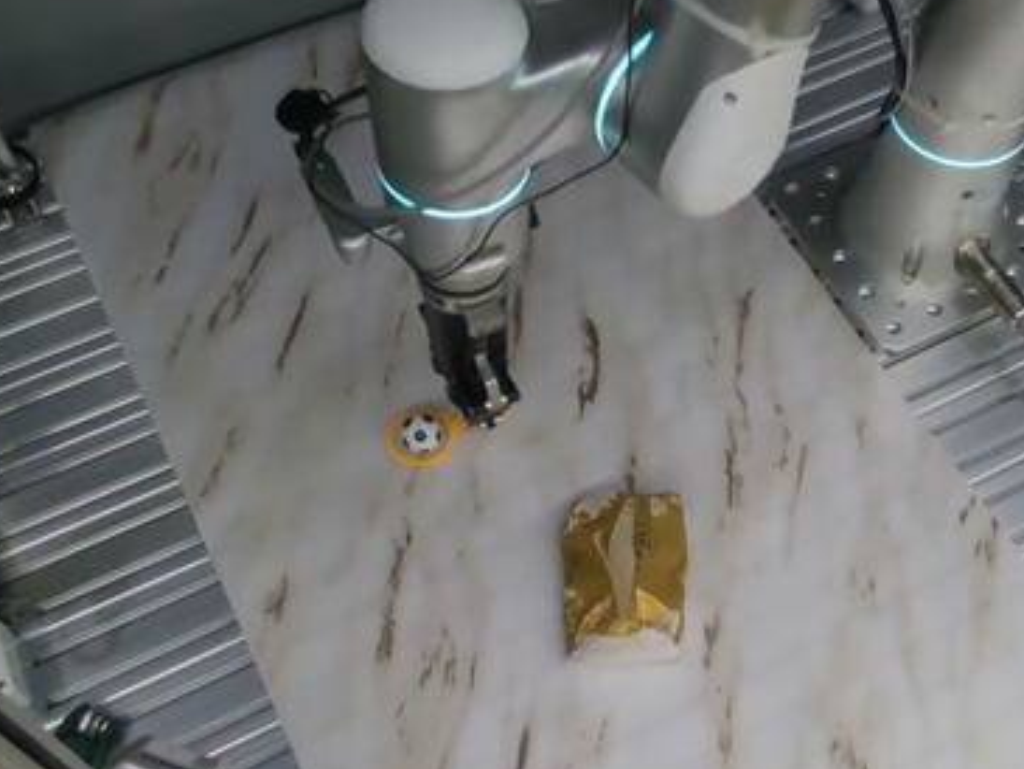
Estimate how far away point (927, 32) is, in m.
1.013
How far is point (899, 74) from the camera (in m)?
1.072
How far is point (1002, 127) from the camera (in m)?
1.051
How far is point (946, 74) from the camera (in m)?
1.014
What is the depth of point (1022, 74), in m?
0.999
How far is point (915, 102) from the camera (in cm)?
105.8
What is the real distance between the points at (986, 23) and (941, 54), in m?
0.051
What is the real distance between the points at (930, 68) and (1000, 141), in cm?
9.3
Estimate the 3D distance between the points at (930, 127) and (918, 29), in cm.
8.0
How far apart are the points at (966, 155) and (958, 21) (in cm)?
13.0
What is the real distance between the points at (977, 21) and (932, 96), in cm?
8.4
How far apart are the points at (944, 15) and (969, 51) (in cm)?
3.4
